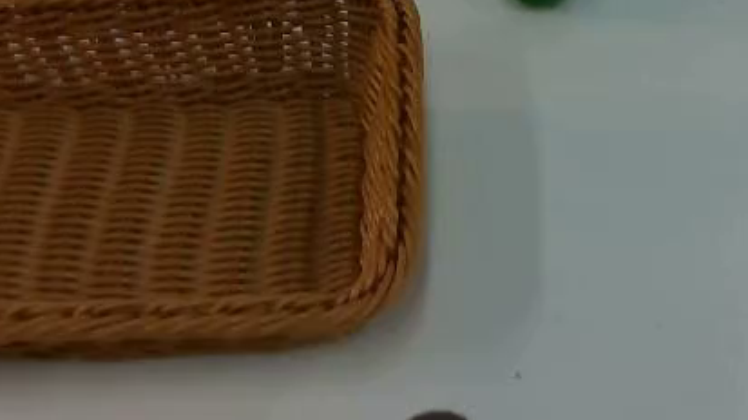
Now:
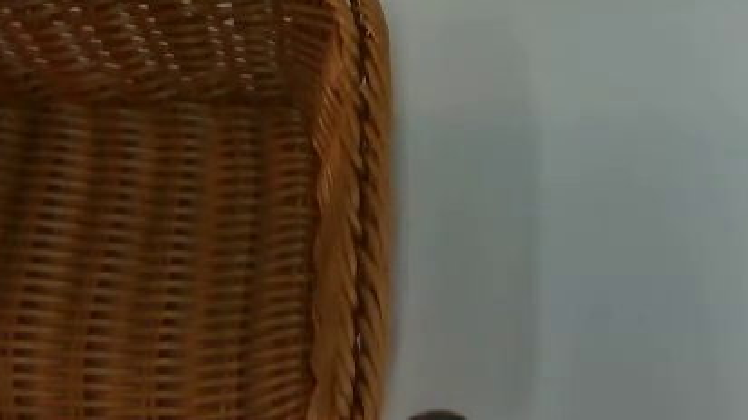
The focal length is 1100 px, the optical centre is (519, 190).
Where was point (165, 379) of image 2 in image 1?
[244, 277]
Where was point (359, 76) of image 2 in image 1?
[399, 42]
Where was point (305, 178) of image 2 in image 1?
[354, 143]
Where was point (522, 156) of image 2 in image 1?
[527, 133]
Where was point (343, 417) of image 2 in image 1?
[389, 248]
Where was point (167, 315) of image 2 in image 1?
[245, 236]
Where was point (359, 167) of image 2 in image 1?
[399, 95]
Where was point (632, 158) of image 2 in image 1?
[615, 131]
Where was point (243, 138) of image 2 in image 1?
[306, 121]
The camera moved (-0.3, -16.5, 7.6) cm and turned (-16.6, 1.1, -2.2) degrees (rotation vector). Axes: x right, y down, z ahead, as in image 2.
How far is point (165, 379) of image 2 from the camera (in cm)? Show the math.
In image 1: (244, 277)
Lens distortion: small
With the camera's turn undone = (244, 277) rotated by (16.6, -1.1, 2.2) degrees = (218, -57)
Disparity in y = -57 - 379 = -436 px
Pixels from centre = -57 - 190 = -247 px
Depth = (focal length · move down - pixels from centre · move ahead) / disparity = (1100 · (-16.5) - (-247) · 7.6) / (-436) = (-18150 - (-1877.2)) / (-436) = -16272.8 / (-436) = 37.3 cm
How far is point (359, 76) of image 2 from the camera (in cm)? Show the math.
In image 1: (399, 42)
Lens distortion: small
With the camera's turn undone = (399, 42) rotated by (16.6, -1.1, 2.2) degrees = (379, -312)
Disparity in y = -312 - 76 = -388 px
Pixels from centre = -312 - 190 = -502 px
Depth = (focal length · move down - pixels from centre · move ahead) / disparity = (1100 · (-16.5) - (-502) · 7.6) / (-388) = (-18150 - (-3815.2)) / (-388) = -14334.8 / (-388) = 36.9 cm
